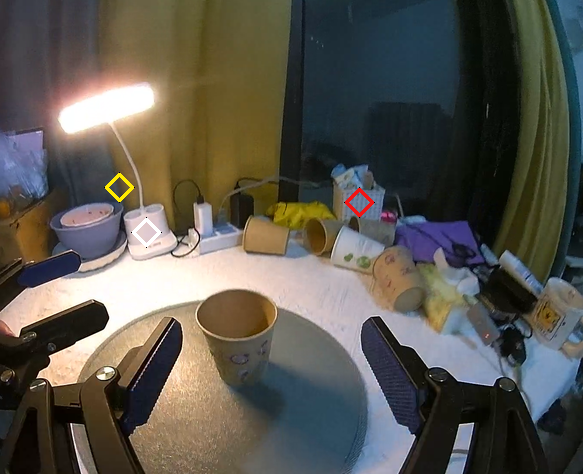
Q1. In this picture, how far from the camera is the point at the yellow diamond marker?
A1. 47.0 cm

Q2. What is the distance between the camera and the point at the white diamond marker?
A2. 48.0 cm

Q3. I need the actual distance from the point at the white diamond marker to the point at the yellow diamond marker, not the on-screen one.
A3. 11.9 cm

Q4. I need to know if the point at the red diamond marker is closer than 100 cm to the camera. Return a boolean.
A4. true

